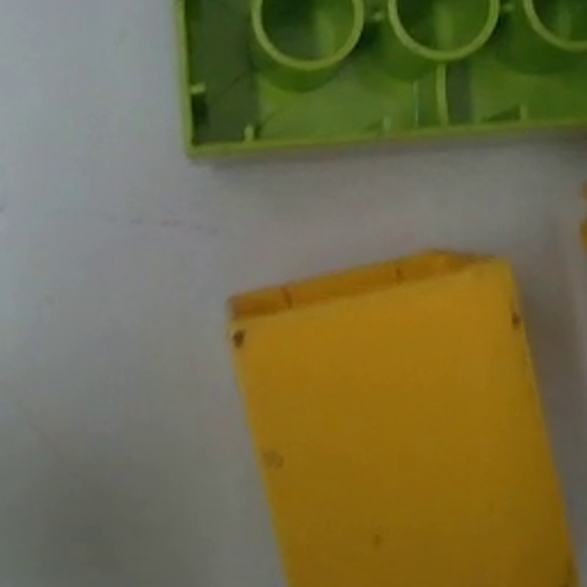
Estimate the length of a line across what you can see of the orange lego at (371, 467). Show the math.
Real size ~ 3.1 cm
Edges: (267, 490), (543, 429)
Apparent size = sqrt((543 - 267)**2 + (490 - 429)**2) = 283 px
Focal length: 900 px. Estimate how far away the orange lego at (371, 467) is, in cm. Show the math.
Distance = focal length * real size / apparent size = 900 * 3.1 / 283 = 9.9 cm
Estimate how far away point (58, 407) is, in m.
0.129
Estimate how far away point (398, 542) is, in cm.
10.0
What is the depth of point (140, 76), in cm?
12.7
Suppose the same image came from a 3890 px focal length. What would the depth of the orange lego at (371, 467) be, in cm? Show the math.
Distance = focal length * real size / apparent size = 3890 * 3.1 / 283 = 42.6 cm
